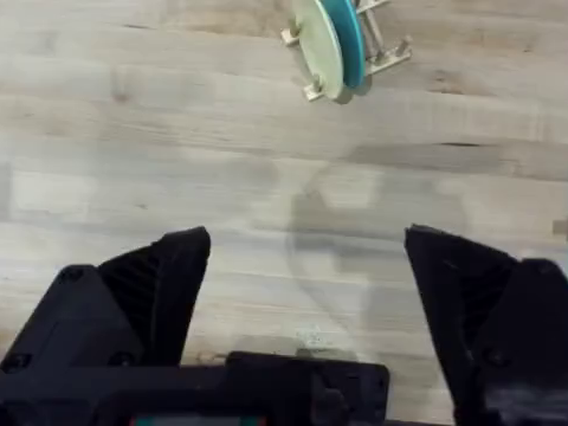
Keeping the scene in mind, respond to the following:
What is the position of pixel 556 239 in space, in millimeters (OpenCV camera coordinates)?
(328, 32, 505)

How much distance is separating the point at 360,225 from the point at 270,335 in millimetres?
175

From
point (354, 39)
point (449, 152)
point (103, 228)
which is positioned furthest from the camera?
point (103, 228)

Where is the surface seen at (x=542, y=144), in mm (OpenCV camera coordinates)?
(305, -81, 496)

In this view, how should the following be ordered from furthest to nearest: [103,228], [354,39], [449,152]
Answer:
1. [103,228]
2. [449,152]
3. [354,39]

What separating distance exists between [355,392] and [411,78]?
383 mm

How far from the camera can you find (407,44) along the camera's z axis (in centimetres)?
49.2

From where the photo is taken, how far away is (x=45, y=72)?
526 millimetres

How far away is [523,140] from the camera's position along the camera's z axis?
0.497 metres

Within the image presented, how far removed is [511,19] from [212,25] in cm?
34.8

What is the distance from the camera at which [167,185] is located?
20.83 inches

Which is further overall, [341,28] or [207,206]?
[207,206]

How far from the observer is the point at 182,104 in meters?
0.519

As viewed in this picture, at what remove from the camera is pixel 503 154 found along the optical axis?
1.640 ft

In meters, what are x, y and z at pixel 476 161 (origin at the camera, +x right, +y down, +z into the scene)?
(0.228, -0.061, 0.503)

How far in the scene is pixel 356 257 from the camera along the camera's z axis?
0.522 m

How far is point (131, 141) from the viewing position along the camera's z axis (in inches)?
20.74

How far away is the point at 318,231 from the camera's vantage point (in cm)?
52.2

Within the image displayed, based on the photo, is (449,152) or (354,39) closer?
(354,39)

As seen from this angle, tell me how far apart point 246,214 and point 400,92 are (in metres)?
0.233

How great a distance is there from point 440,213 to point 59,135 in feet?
1.531

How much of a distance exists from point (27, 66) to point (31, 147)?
9.5 cm
